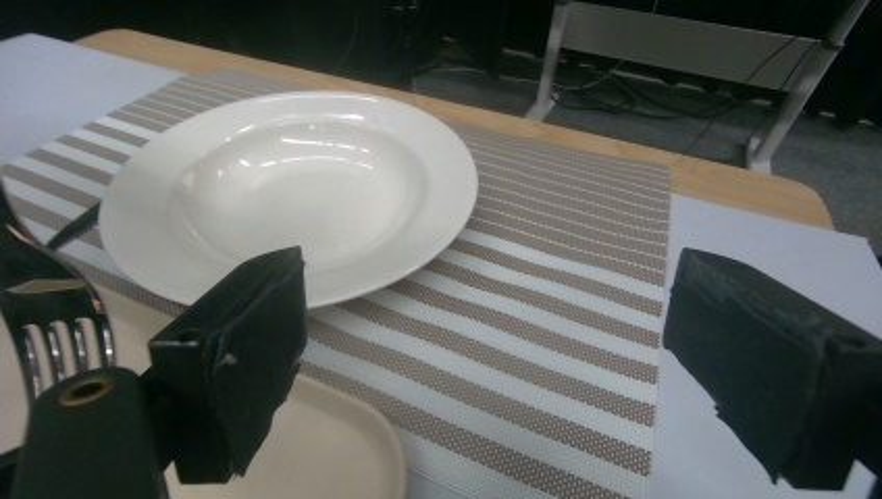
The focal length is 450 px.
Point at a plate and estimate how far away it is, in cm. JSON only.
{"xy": [290, 188], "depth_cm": 30.3}
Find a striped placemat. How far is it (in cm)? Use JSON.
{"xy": [541, 312], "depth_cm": 24.5}
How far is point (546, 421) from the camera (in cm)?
20.2
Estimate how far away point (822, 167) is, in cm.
153.2
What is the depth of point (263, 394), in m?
0.073
